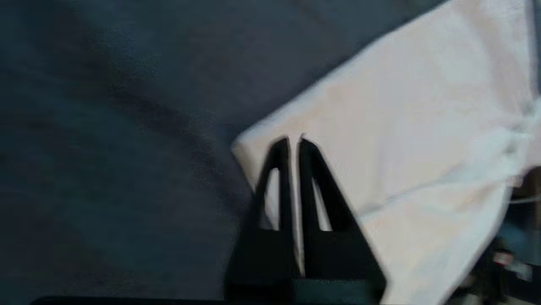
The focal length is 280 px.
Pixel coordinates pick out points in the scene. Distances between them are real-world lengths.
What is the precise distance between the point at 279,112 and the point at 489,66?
1.189 ft

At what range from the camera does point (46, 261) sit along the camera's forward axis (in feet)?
0.35

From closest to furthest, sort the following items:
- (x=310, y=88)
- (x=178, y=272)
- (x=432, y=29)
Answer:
(x=178, y=272), (x=310, y=88), (x=432, y=29)

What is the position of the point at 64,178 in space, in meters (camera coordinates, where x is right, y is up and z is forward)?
(-0.080, -0.009, 0.106)

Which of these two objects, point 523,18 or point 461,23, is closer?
point 461,23

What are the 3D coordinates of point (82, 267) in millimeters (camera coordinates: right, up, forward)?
(-77, -45, 111)

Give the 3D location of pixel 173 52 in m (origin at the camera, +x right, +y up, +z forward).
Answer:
(-0.044, 0.048, 0.126)

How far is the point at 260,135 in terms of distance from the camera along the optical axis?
0.15m

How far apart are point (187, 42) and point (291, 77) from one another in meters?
0.07

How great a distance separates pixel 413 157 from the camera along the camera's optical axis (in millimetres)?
263

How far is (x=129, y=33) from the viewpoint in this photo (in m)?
0.12

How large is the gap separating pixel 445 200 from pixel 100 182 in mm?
321

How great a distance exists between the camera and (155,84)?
12.1 centimetres

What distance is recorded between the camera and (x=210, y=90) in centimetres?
13.7

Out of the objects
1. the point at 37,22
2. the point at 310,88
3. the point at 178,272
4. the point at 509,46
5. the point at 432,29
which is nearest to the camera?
the point at 37,22

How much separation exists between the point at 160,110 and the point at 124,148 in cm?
2.2

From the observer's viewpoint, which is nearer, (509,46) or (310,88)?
(310,88)

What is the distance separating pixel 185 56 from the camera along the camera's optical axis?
12.9 centimetres

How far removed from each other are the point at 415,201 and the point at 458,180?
9.6 centimetres

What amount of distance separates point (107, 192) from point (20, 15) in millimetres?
69

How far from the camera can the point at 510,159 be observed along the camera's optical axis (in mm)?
417

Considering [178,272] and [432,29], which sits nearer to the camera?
[178,272]

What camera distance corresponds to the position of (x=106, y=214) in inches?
4.48
